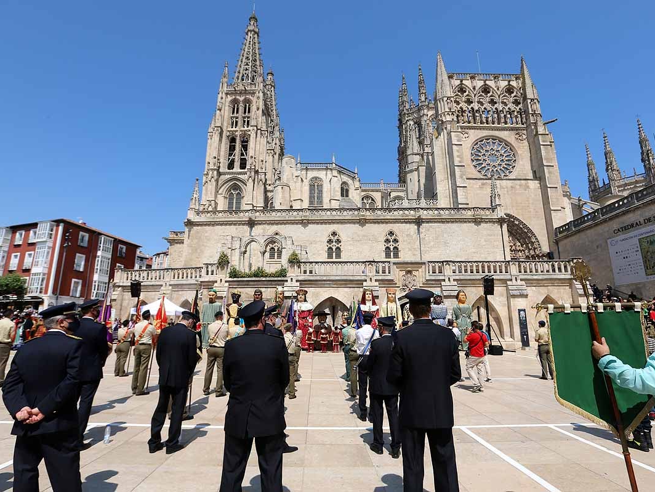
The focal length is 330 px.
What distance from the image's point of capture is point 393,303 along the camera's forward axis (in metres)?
9.45

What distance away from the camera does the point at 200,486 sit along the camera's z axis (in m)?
3.70

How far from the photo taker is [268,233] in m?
26.2

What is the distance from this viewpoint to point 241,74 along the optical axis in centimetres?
5492

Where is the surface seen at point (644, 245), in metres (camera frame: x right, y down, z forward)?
(20.93, -0.03, 21.42)

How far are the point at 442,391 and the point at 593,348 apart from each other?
131 cm

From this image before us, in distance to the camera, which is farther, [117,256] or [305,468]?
[117,256]

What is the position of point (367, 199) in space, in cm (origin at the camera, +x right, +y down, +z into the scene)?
(626, -723, 5047)

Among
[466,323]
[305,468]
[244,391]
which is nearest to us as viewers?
[244,391]

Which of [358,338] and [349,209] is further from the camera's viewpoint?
[349,209]

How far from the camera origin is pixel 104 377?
10255mm

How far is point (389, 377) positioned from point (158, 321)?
1103 cm

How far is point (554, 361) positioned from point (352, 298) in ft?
51.5

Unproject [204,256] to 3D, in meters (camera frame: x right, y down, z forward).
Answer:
(-9.85, 0.86, 26.13)

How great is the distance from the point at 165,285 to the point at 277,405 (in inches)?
822

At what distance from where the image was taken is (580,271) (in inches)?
147

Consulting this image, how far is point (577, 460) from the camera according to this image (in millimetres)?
4429

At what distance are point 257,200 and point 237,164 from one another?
679 centimetres

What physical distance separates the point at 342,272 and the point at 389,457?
15.2m

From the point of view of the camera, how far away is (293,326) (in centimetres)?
1392

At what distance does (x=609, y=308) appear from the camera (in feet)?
10.4

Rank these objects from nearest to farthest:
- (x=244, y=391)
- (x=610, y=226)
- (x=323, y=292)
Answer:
(x=244, y=391) → (x=323, y=292) → (x=610, y=226)

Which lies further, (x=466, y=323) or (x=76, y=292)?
(x=76, y=292)
